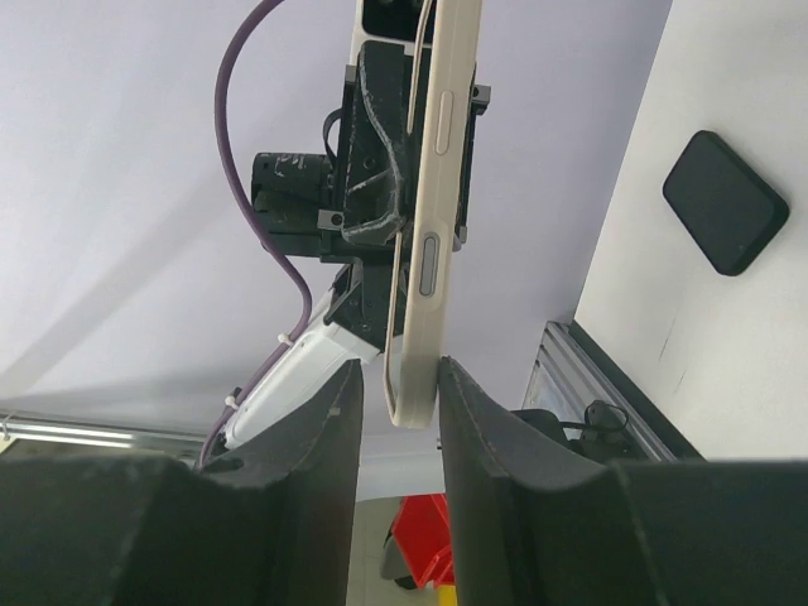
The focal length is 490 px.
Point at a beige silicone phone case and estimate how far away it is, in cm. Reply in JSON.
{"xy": [452, 62], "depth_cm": 13.9}
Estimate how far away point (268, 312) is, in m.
0.767
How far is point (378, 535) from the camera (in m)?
2.814
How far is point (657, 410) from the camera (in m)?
0.506
